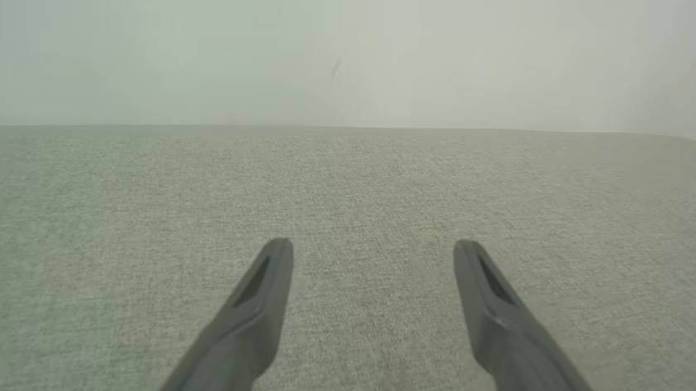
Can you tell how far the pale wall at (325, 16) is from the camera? 18.3 inches.
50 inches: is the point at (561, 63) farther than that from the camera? No.
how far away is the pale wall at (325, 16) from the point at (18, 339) 16.8 inches.
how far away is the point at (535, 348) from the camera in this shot 2.8 inches.
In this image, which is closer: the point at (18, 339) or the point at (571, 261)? The point at (18, 339).
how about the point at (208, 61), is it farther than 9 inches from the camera Yes.
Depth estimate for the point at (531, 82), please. 23.3 inches.
